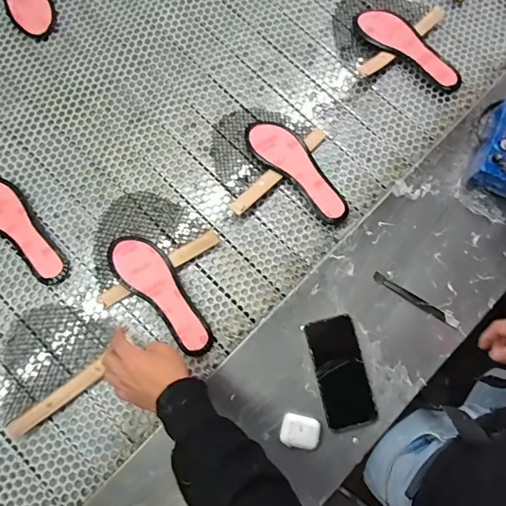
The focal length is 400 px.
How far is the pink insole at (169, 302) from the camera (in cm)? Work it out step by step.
Edge pixels: (113, 240), (211, 347)
Physical size across the view ≈ 23.8 cm
Size in pixels = √((211 − 113)² + (347 − 240)²) = 145 px
Distance from the camera = focal length × physical size ÷ size in pixels = 400 × 23.8 ÷ 145 = 65.7 cm
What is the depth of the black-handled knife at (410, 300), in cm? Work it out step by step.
Edge pixels: (373, 275), (458, 326)
Physical size across the view ≈ 16.0 cm
Size in pixels = √((458 − 373)² + (326 − 275)²) = 99 px
Distance from the camera = focal length × physical size ÷ size in pixels = 400 × 16.0 ÷ 99 = 64.6 cm
